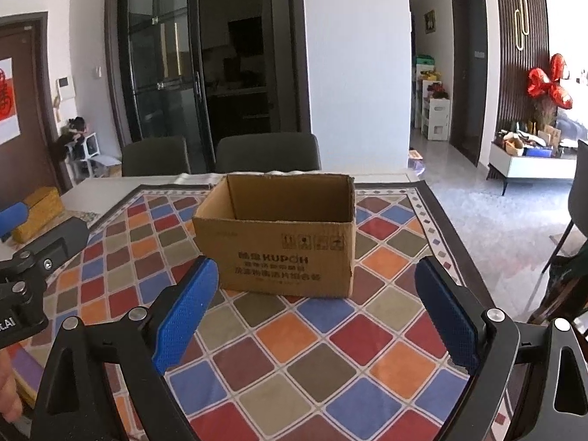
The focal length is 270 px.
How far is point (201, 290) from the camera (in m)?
0.094
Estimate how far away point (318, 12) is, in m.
1.294
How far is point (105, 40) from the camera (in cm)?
138.7
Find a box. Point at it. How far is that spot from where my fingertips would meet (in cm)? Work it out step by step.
Where the fingertips would meet: pixel (318, 255), depth ≈ 12.9 cm
Box: pixel (280, 233), depth ≈ 34.6 cm
Forward = object depth - fingertip depth = 34.6 - 12.9 = 21.7 cm
Right of the fingertips ≈ -4.9 cm
Down from the fingertips ≈ 3.3 cm
Straight-line distance = sqrt(forward^2 + right^2 + down^2) = sqrt(21.7^2 + (-4.9)^2 + 3.3^2) = 22.5 cm
